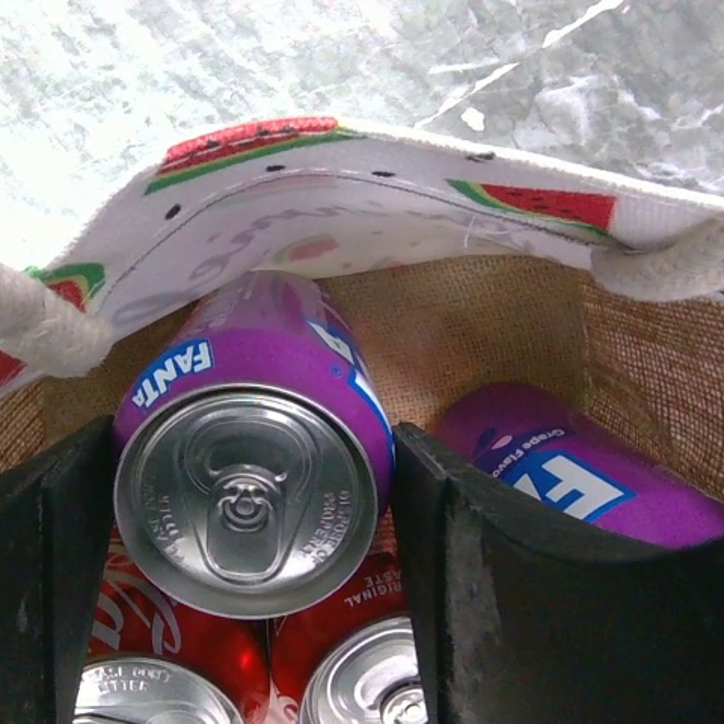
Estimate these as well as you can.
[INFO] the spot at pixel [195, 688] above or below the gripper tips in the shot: Below.
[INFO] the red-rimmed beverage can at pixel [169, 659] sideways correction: Left by 22 millimetres.
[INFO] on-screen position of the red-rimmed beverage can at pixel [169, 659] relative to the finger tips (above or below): Below.
